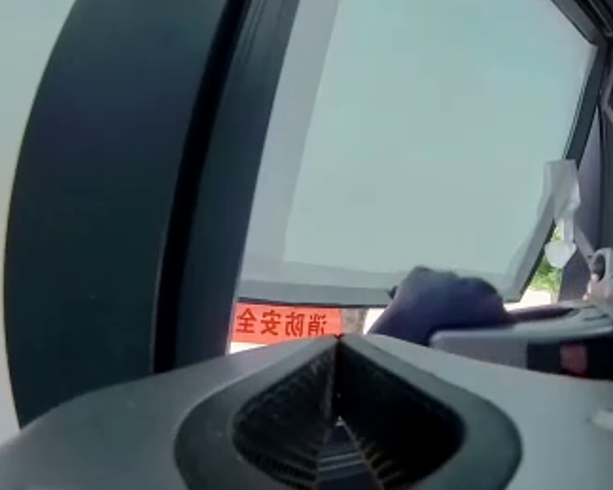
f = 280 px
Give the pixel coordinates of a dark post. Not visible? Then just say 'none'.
column 140, row 156
